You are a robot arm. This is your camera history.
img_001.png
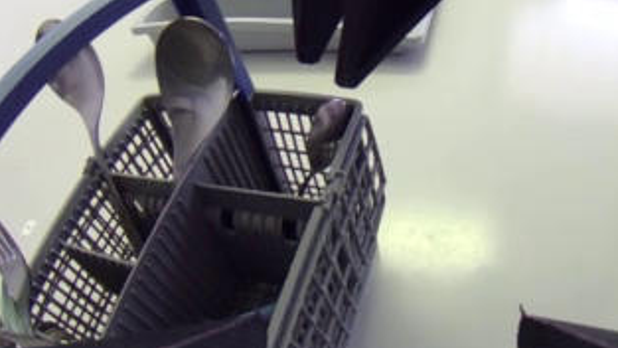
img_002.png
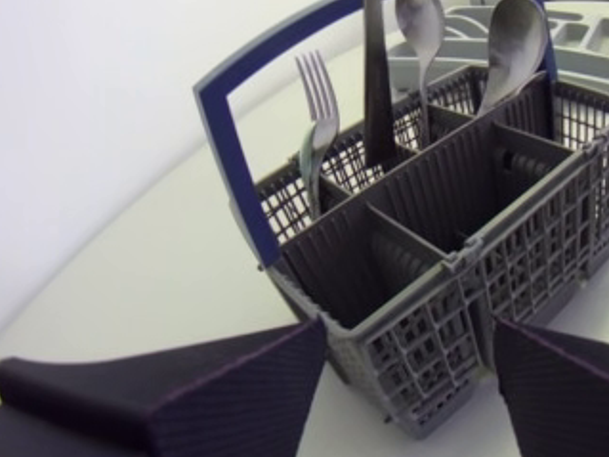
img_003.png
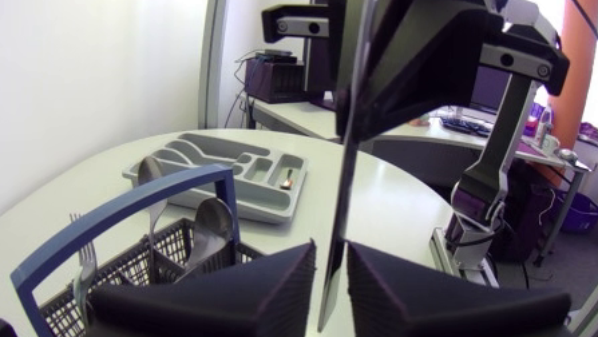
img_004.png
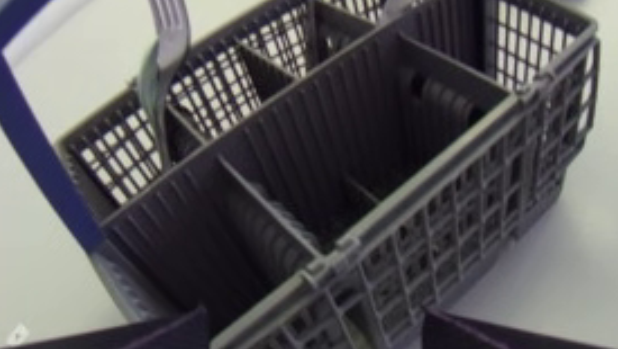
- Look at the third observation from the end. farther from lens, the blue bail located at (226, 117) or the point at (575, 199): point at (575, 199)
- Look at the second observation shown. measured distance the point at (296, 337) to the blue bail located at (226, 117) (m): 0.11
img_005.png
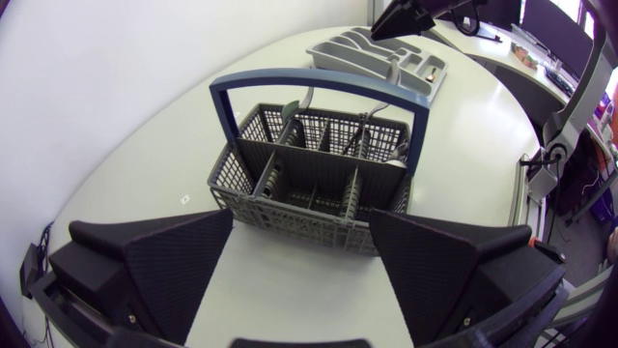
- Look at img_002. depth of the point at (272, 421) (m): 0.08
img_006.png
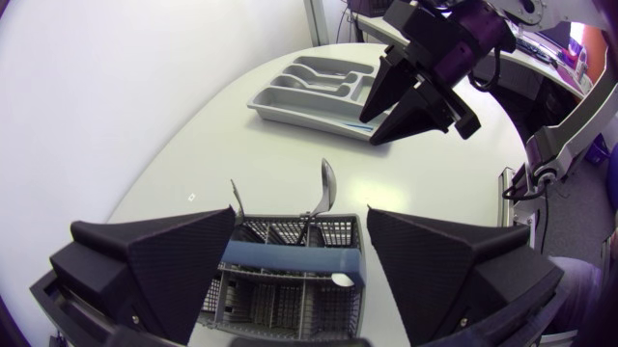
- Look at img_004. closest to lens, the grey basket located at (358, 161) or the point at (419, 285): point at (419, 285)
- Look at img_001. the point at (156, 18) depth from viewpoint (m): 0.55
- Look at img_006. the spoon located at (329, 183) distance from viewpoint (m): 0.20
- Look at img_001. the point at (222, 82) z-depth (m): 0.20
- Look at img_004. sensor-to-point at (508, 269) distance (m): 0.26
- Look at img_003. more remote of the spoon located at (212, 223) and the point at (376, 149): point at (376, 149)
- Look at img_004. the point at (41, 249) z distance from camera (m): 0.35
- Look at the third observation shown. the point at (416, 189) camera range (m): 0.75
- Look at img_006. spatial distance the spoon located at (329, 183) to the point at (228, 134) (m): 0.44
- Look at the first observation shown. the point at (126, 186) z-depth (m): 0.25
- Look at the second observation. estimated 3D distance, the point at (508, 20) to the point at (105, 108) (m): 0.60
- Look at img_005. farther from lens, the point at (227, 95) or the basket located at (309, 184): basket located at (309, 184)
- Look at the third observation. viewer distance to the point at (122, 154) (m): 0.76
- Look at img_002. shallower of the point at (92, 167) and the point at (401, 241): point at (401, 241)
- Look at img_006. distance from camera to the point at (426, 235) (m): 0.06
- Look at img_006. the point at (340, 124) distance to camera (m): 0.44
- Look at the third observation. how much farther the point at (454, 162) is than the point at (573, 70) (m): 0.90
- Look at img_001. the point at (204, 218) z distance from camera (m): 0.24
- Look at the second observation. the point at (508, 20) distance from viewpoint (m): 0.21
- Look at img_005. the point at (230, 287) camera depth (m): 0.26
